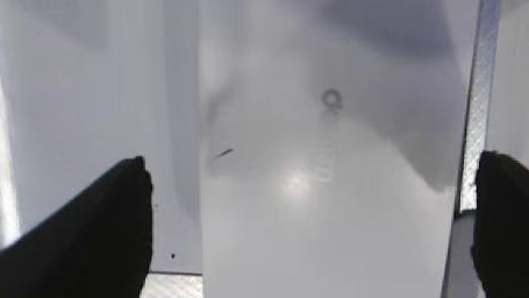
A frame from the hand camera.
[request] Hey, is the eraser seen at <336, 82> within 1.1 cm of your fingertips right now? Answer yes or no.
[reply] No.
